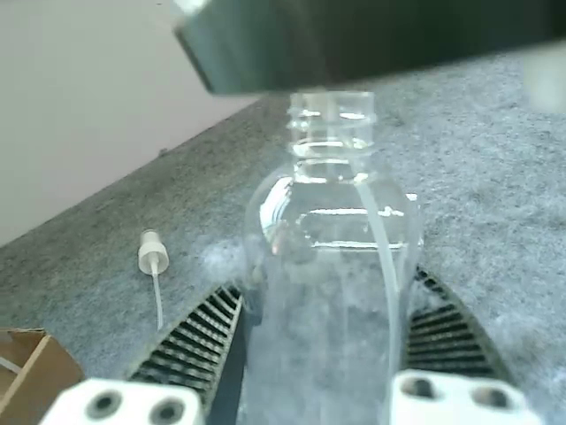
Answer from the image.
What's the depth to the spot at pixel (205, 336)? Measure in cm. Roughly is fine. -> 10 centimetres.
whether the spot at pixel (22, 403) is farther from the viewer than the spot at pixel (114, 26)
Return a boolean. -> False
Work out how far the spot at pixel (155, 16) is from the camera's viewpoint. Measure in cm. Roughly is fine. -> 44 centimetres.
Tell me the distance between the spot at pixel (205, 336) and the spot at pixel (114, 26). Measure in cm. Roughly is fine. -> 43 centimetres.
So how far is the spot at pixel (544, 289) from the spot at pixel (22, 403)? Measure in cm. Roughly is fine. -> 30 centimetres.
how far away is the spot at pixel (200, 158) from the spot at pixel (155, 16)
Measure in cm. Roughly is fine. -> 16 centimetres.
